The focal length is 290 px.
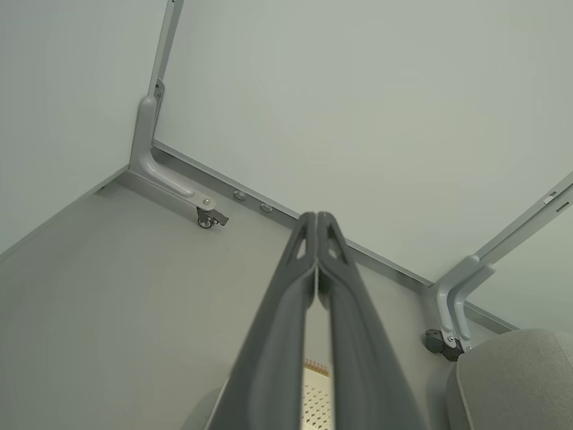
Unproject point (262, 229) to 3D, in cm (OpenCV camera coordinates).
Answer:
(-6.5, 4.2, 84.4)

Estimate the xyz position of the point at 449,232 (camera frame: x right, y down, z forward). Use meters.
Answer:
(0.454, 0.050, 0.783)

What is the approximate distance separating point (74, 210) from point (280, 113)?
492 millimetres

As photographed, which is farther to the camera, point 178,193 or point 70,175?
point 178,193

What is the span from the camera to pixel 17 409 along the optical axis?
0.396 m

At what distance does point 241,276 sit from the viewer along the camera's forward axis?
701 millimetres

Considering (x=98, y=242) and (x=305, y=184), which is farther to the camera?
(x=305, y=184)

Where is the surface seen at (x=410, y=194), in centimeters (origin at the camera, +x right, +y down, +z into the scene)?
(32.2, -5.3, 73.8)

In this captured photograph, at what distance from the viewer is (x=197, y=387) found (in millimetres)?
506

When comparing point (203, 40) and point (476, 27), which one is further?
point (203, 40)

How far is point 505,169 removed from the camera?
658mm

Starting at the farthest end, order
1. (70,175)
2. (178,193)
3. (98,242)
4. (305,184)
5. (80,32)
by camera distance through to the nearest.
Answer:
(305,184)
(178,193)
(98,242)
(70,175)
(80,32)

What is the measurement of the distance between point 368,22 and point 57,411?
817mm

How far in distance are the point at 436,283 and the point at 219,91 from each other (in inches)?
32.57

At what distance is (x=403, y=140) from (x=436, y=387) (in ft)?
2.044

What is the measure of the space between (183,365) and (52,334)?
0.686 feet

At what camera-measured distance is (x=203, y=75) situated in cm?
66.0

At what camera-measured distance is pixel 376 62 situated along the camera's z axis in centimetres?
58.2

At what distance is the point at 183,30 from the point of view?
0.613 meters

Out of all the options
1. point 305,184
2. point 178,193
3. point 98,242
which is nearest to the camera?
point 98,242

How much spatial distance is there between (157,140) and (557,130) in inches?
37.67

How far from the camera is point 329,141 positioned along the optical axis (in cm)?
69.7

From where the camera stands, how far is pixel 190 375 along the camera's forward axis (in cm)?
51.5
